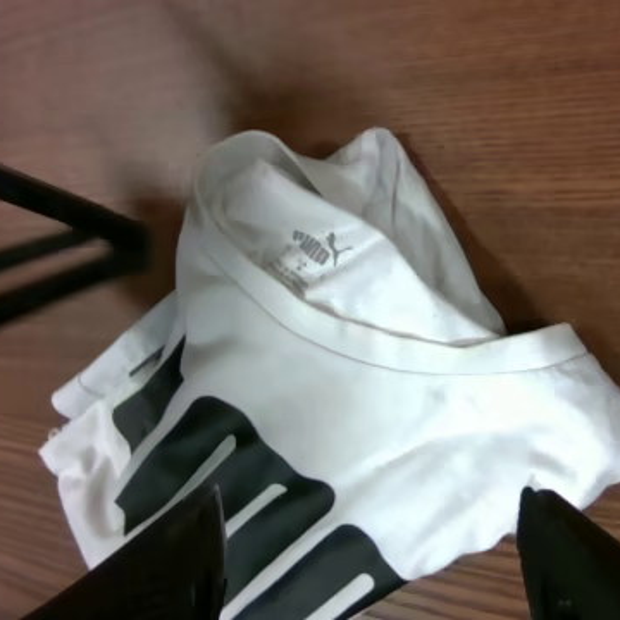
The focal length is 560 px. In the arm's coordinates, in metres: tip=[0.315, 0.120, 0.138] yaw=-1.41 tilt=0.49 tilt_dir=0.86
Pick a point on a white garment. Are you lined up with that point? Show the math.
White garment: at (410, 414)
Spot straight below the gripper: (490, 383)
Gap right in the image ≈ -0.031 m
Gap up in the image ≈ -0.013 m
Image right, in the arm's axes = (cos(yaw), sin(yaw)) = (cos(-1.41), sin(-1.41)) = (0.160, -0.987)
Image up, in the arm's axes = (-sin(yaw), cos(yaw)) = (0.987, 0.160)
Move = gap right × image right + gap up × image up = -0.031 × (0.160, -0.987) + (-0.013) × (0.987, 0.160) = (-0.018, 0.029) m
Goal = tip + move = (0.315, 0.120) + (-0.018, 0.029) = (0.297, 0.149) m
Length of the move = √((-0.018)² + 0.029²) = 0.034 m
Lined up (within 0.02 m)? 0.034 ≥ 0.02, so no
